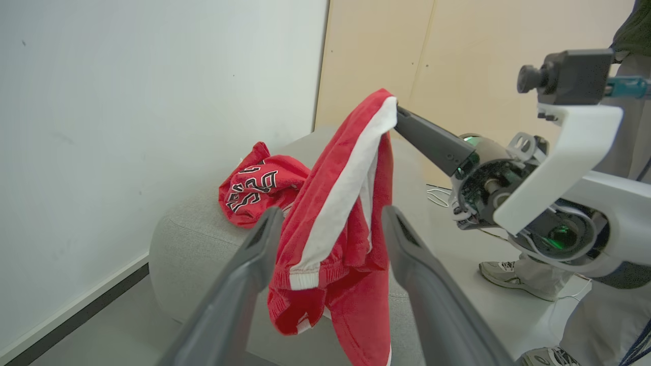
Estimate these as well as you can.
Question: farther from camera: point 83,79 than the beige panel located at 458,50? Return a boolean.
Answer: False

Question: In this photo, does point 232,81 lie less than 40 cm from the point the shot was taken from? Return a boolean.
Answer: False

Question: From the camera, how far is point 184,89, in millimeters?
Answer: Around 686 mm

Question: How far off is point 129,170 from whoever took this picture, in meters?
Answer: Around 0.60 m

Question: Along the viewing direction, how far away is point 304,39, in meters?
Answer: Around 1.27 m

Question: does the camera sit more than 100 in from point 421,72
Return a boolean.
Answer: False

